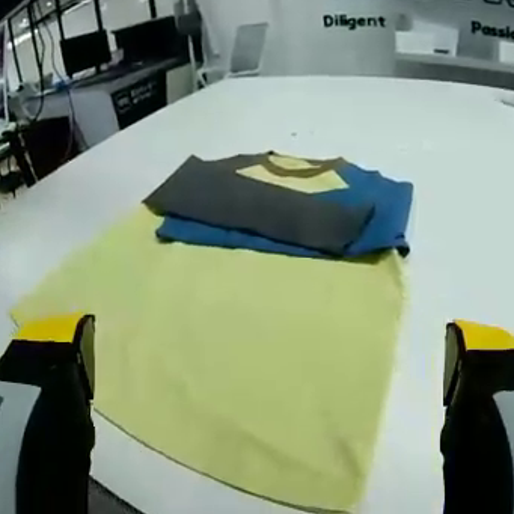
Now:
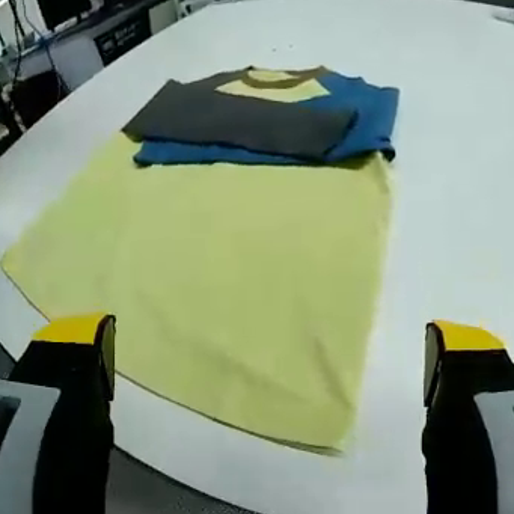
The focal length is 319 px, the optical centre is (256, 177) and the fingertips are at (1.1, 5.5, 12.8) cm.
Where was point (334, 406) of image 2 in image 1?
[345, 476]
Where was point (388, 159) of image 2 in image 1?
[402, 255]
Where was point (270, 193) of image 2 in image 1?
[291, 284]
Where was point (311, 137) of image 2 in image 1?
[331, 232]
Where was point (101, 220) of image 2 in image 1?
[120, 290]
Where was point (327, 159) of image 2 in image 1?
[346, 253]
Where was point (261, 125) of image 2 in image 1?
[283, 215]
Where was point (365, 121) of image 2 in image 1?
[381, 217]
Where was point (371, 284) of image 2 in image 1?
[384, 372]
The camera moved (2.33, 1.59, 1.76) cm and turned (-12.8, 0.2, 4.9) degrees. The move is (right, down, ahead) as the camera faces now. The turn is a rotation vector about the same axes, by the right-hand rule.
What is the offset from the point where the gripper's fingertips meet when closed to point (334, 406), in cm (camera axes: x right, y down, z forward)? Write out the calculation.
In image 1: (345, 476)
Lens distortion: too large to triangulate
Depth by eye ≈ 14.0 cm
Right of the camera ≈ 4.3 cm
Down from the camera ≈ 12.7 cm
Offset = (right, down, depth) − fingertips = (4.3, 12.7, 14.0) − (1.1, 5.5, 12.8) = (3.2, 7.2, 1.2) cm
Between the fingers? no
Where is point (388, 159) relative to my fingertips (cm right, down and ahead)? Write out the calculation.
In image 1: (402, 255)
Lens distortion: too large to triangulate
Depth by eye ≈ 27.3 cm
Right of the camera ≈ 11.9 cm
Down from the camera ≈ -1.7 cm
Offset = (right, down, depth) − fingertips = (11.9, -1.7, 27.3) − (1.1, 5.5, 12.8) = (10.8, -7.2, 14.5) cm
Between the fingers? no
